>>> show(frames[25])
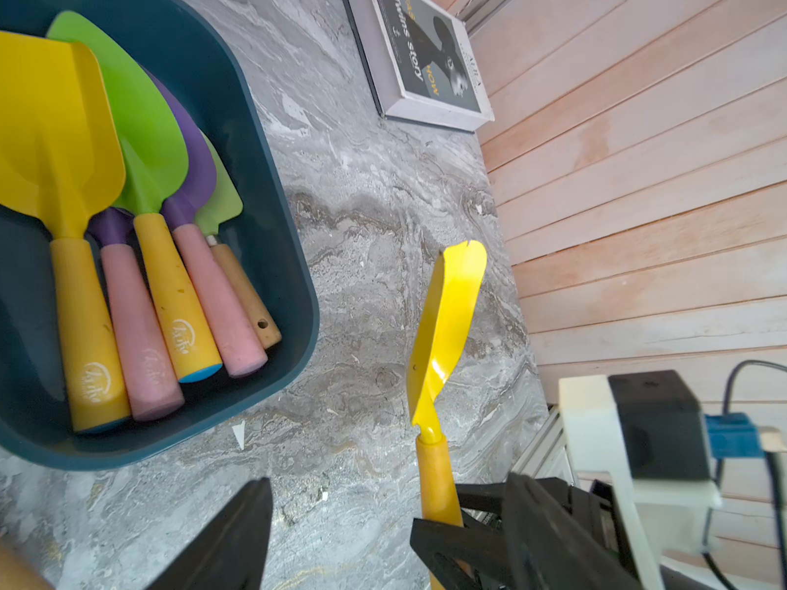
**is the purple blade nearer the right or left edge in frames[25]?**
left

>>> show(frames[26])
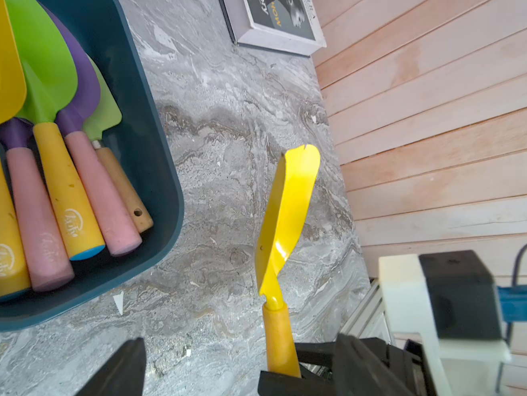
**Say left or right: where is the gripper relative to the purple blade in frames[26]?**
right

